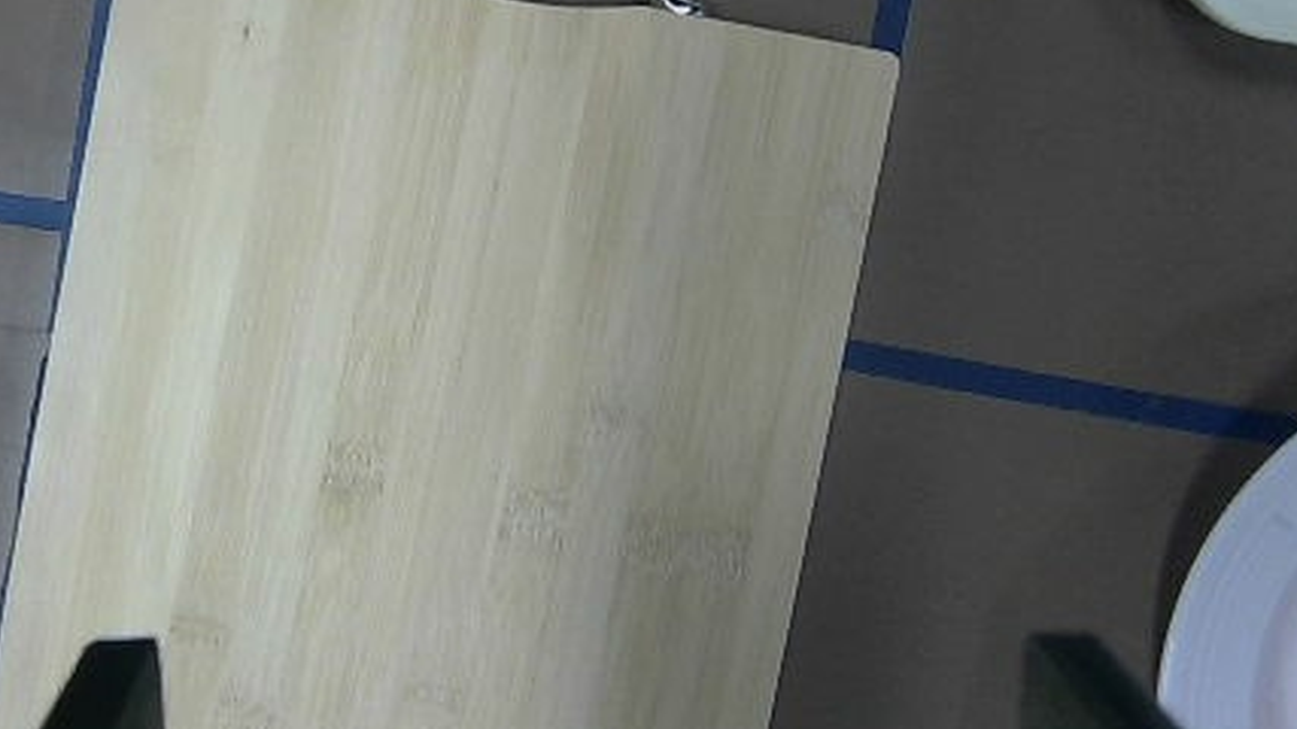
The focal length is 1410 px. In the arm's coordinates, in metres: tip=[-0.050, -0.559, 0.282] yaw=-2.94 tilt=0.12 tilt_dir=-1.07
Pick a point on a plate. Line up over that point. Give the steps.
Plate: at (1295, 675)
Where the gripper would land: (551, 359)
Gap right in the picture ≈ 0.226 m
Gap up in the picture ≈ -0.099 m
Picture right, in the arm's axes = (cos(yaw), sin(yaw)) = (cos(-2.94), sin(-2.94)) = (-0.980, -0.200)
Picture up, in the arm's axes = (-sin(yaw), cos(yaw)) = (0.200, -0.980)
Move = gap right × picture right + gap up × picture up = 0.226 × (-0.980, -0.200) + (-0.099) × (0.200, -0.980) = (-0.241, 0.052) m
Target = tip + move = (-0.050, -0.559) + (-0.241, 0.052) = (-0.291, -0.507) m
Distance to move = √((-0.241)² + 0.052²) = 0.247 m
Already lined up (within 0.02 m)? 0.247 ≥ 0.02, so no
